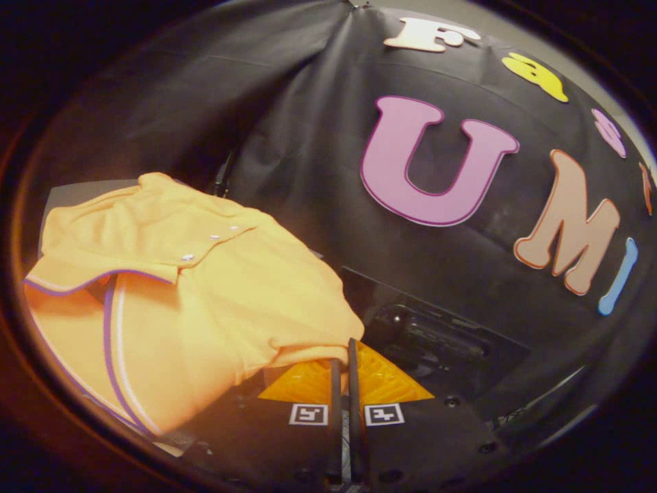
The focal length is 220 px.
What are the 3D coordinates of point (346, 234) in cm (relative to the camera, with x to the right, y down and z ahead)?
(4.1, -3.2, 51.3)

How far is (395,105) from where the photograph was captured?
1.256ft

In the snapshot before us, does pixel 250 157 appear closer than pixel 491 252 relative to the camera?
No

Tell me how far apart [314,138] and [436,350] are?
1.792 feet

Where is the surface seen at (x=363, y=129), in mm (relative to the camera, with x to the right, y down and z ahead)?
(72, -302, 436)

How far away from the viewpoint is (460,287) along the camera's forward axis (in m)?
0.409

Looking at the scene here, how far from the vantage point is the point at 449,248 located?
406 millimetres

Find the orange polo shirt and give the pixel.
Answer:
(181,287)

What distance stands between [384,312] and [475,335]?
0.136m

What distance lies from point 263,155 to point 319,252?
31.6 centimetres

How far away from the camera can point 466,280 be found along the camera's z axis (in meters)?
0.400

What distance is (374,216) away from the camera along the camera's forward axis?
47.6 centimetres

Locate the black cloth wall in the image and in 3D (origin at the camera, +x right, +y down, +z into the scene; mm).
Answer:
[291, 136], at (-98, -308, 485)

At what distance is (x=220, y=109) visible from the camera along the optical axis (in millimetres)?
371

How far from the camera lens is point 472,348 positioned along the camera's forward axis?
0.235m

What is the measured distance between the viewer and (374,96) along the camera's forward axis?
39.8 cm

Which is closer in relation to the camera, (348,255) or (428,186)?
(428,186)

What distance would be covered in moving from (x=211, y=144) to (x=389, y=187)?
427mm
